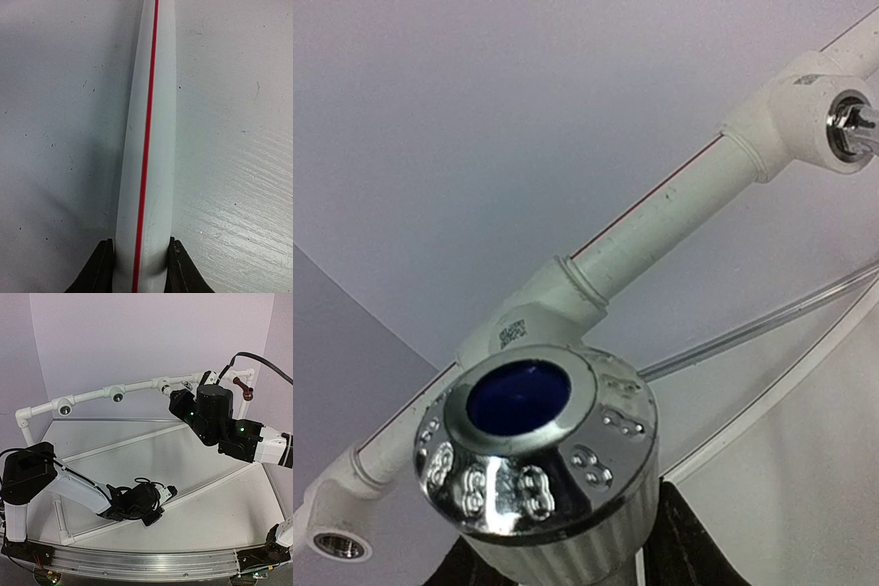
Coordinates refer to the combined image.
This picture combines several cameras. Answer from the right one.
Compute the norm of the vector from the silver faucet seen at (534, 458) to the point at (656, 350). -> About 68.6 centimeters.
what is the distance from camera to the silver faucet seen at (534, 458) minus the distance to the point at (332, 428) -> About -56.9 centimeters.
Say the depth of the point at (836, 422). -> About 41.5 centimeters.
